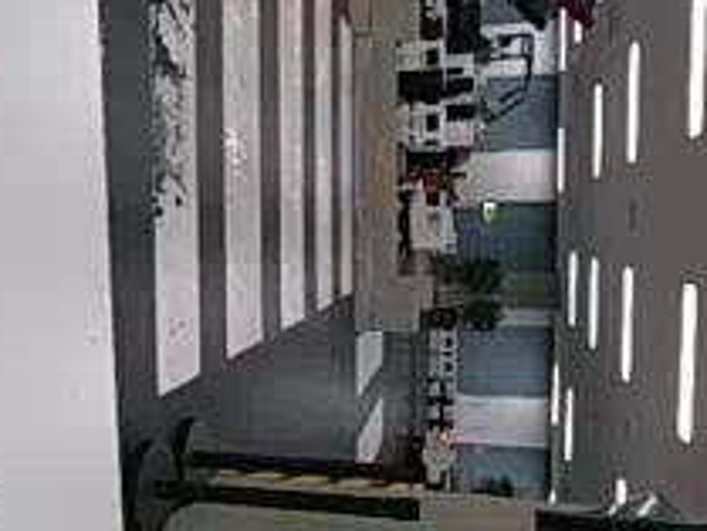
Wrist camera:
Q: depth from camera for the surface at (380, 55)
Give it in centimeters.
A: 728.1 centimeters
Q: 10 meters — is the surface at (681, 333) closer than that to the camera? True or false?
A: true
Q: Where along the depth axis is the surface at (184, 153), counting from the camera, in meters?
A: 2.669 meters
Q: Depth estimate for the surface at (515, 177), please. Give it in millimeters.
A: 11895 millimeters
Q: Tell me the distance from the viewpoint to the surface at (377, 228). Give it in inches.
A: 279.8 inches
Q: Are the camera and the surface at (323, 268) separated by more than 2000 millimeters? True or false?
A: true
